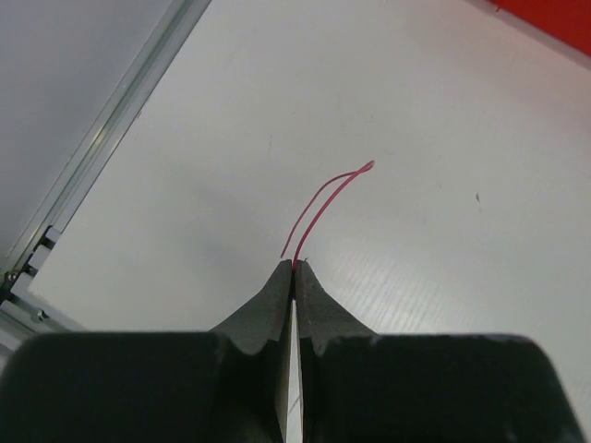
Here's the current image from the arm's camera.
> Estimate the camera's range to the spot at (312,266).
31.1 centimetres
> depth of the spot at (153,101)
33.1 centimetres
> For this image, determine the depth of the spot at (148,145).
32.7 centimetres
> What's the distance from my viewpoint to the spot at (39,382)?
3.0 centimetres
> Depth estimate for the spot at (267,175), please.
31.8 centimetres
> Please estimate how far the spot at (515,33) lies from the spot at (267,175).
25.9 centimetres
